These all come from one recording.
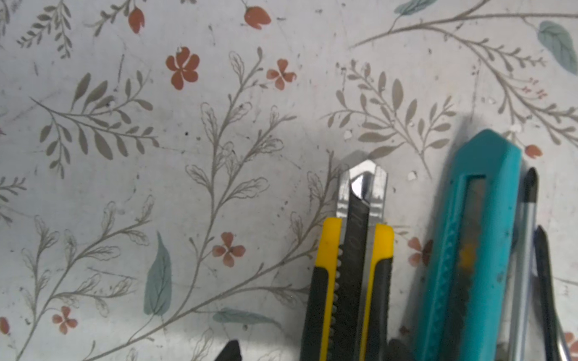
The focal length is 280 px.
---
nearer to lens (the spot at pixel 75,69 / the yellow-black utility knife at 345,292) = yellow-black utility knife at 345,292
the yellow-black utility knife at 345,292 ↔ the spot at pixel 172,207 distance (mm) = 85
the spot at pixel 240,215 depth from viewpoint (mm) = 128
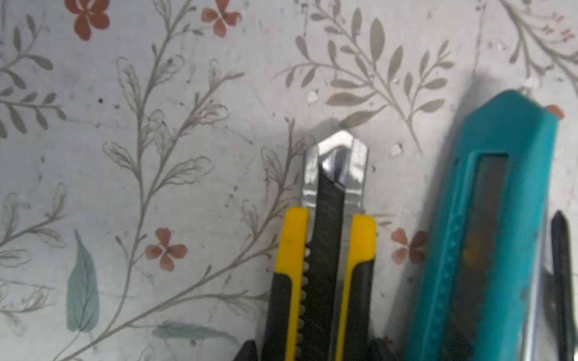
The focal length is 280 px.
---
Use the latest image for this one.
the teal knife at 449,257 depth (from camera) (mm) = 78
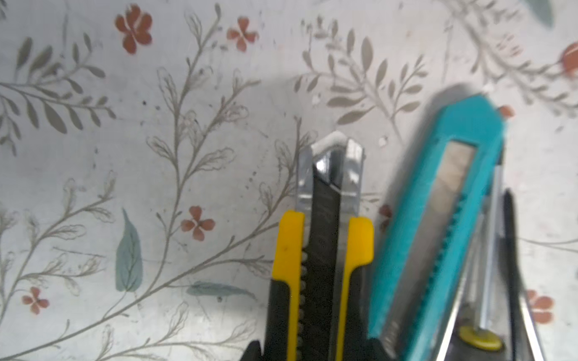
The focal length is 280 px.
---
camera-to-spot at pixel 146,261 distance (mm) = 131
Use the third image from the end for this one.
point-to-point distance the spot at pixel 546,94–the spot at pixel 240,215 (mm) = 135
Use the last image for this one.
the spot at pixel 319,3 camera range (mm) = 114
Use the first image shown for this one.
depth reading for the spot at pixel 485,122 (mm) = 110
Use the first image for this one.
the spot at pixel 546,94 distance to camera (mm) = 107
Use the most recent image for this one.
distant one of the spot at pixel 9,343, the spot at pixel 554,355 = spot at pixel 9,343
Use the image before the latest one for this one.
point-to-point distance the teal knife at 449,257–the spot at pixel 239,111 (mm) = 78
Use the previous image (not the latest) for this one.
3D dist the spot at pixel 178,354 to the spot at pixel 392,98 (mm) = 112
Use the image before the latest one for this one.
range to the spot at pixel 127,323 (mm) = 106
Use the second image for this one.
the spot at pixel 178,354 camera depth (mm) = 104
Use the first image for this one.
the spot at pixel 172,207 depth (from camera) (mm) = 134
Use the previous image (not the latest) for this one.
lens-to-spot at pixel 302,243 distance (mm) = 83
